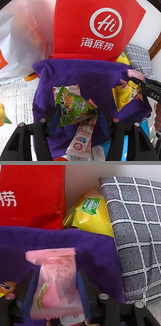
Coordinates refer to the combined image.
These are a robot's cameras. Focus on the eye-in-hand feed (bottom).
- I'd like to know the distance between the red Haidilao bag at pixel <7, 166> and the pink snack packet at pixel <56, 279>. Answer in mm.
= 136
- Which one is farther, camera-wise: the pink snack packet at pixel <56, 279> or pixel <55, 199>?
= pixel <55, 199>
- Say which is more distant from the camera: the red Haidilao bag at pixel <7, 166> or pixel <142, 189>.
= pixel <142, 189>
- Along the viewing direction, how far away is pixel <45, 271>, in mm?
= 103
- Tell which is farther away: pixel <40, 233> or pixel <15, 188>.
= pixel <40, 233>
